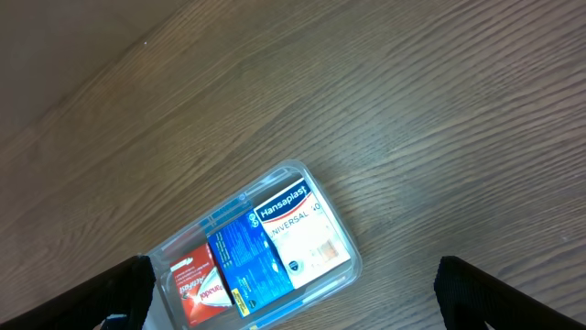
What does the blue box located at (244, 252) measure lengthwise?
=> 4 in
